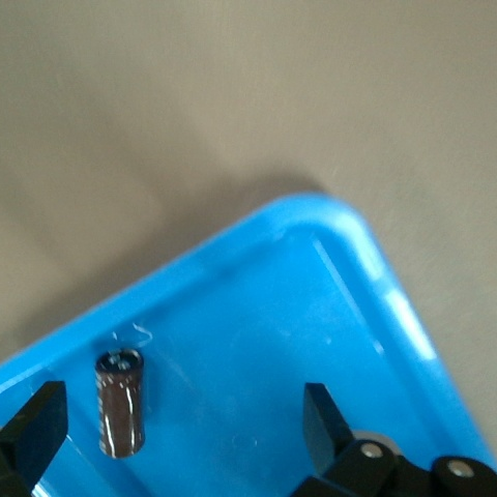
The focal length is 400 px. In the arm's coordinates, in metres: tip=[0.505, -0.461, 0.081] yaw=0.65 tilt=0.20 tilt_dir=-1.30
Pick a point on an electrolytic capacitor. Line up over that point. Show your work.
Electrolytic capacitor: pixel (119, 401)
Where the gripper would land: (203, 319)
Offset right in the picture ≈ -0.050 m
Offset up in the picture ≈ -0.044 m
Picture right, in the arm's axes = (cos(yaw), sin(yaw)) = (cos(0.65), sin(0.65)) = (0.796, 0.605)
Picture up, in the arm's axes = (-sin(yaw), cos(yaw)) = (-0.605, 0.796)
Move = offset right × picture right + offset up × picture up = -0.050 × (0.796, 0.605) + (-0.044) × (-0.605, 0.796) = (-0.013, -0.065) m
Goal = tip + move = (0.505, -0.461) + (-0.013, -0.065) = (0.492, -0.526) m
Distance to move = √((-0.013)² + (-0.065)²) = 0.066 m
Already lined up (within 0.02 m)? 0.066 ≥ 0.02, so no
